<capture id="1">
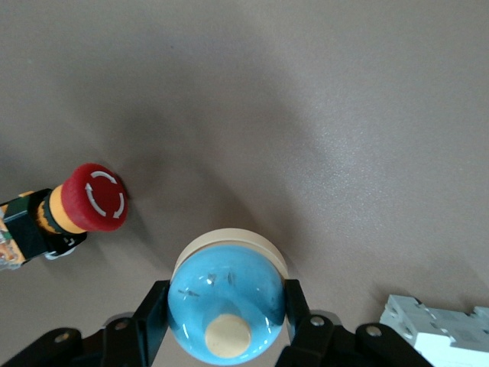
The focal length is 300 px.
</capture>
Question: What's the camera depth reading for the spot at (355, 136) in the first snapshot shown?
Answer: around 0.162 metres

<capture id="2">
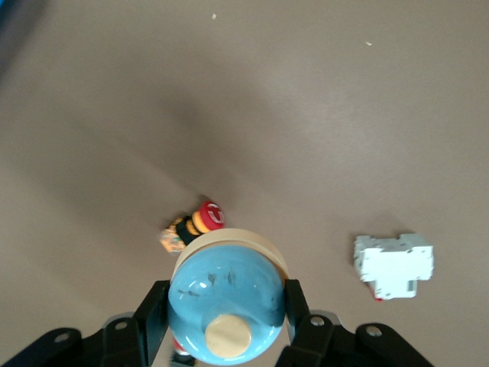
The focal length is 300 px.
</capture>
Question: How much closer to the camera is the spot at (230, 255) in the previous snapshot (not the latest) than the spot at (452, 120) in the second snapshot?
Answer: 0.188 metres

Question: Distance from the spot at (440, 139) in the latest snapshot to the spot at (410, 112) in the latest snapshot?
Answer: around 0.047 metres

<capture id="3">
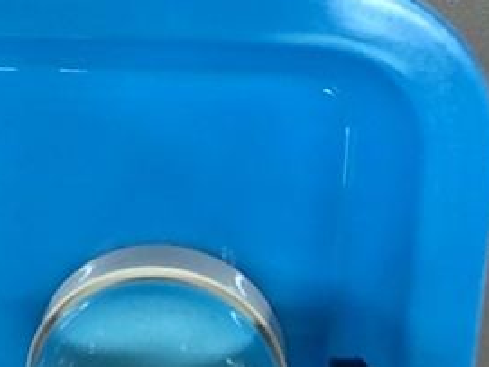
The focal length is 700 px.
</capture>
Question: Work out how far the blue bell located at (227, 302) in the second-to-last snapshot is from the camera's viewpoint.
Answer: around 0.124 metres

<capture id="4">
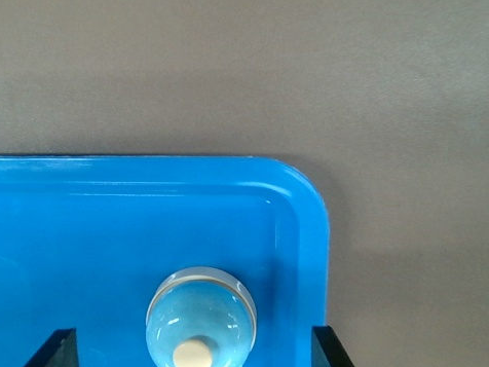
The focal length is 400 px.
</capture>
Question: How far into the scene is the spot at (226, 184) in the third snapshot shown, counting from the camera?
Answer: around 0.170 metres

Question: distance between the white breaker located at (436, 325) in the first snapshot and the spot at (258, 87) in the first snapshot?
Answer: around 0.159 metres

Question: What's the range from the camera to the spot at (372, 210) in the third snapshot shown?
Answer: around 0.163 metres

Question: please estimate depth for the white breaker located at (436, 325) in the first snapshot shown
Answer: around 0.157 metres

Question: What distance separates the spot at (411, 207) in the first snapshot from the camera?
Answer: around 0.168 metres

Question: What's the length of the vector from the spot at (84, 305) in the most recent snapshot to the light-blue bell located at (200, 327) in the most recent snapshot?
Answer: around 0.086 metres

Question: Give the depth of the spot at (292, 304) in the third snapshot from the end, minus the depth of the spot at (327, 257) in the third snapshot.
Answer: -0.047 metres

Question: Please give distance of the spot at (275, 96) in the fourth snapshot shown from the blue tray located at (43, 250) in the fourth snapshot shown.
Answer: around 0.165 metres

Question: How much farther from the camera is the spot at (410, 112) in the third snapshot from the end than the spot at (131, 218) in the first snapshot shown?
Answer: 0.145 metres

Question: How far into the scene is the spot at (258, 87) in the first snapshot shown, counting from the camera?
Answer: around 0.159 metres

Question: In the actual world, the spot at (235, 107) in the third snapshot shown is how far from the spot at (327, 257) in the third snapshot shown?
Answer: around 0.043 metres

